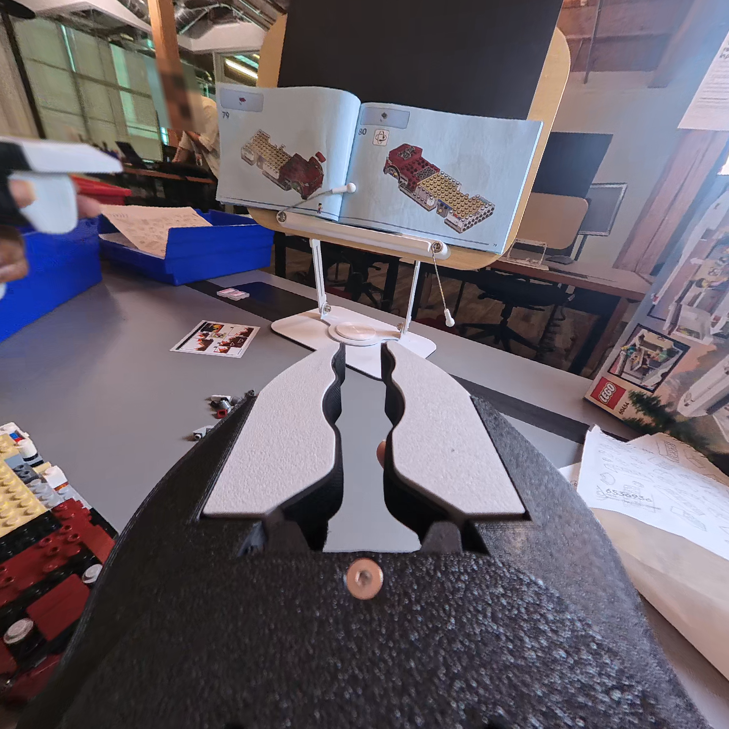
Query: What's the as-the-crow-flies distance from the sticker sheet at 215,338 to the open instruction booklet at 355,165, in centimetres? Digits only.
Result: 27.7
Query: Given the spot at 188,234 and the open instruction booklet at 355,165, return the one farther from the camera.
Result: spot at 188,234
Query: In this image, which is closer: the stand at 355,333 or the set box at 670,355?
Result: set box
